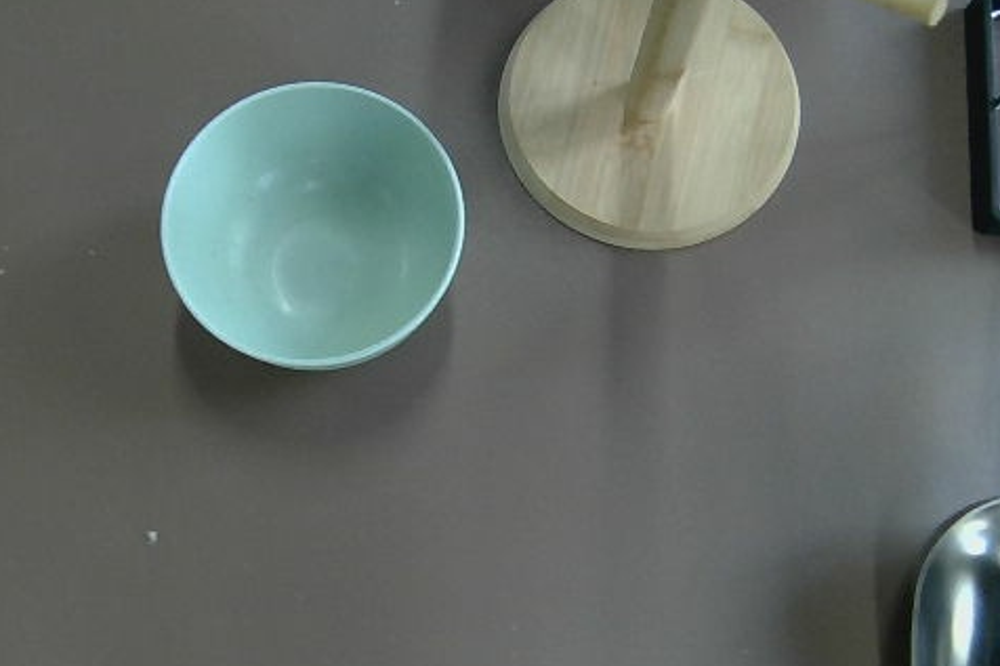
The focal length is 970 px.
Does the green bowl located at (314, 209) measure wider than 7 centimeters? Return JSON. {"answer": true}
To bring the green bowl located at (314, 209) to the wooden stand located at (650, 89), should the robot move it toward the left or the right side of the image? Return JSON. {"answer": "right"}
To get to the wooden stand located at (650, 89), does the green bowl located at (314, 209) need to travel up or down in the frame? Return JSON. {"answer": "up"}
